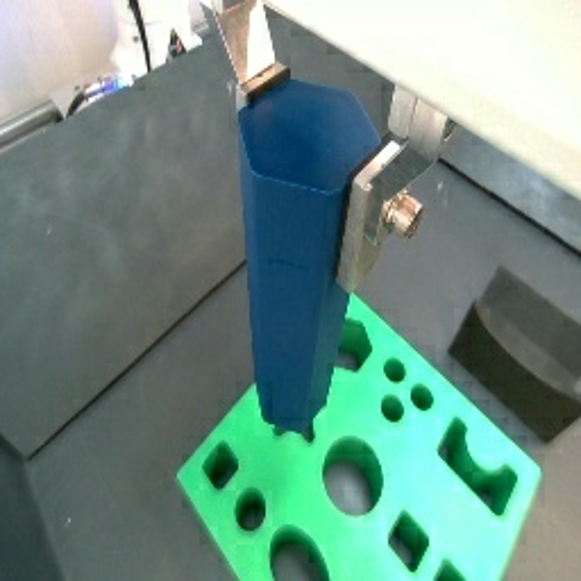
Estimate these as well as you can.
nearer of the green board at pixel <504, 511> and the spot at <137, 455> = the green board at pixel <504, 511>
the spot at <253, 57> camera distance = 0.135 m
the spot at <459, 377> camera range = 0.401 m
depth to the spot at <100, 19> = 0.726 m
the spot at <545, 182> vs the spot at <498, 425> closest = the spot at <498, 425>
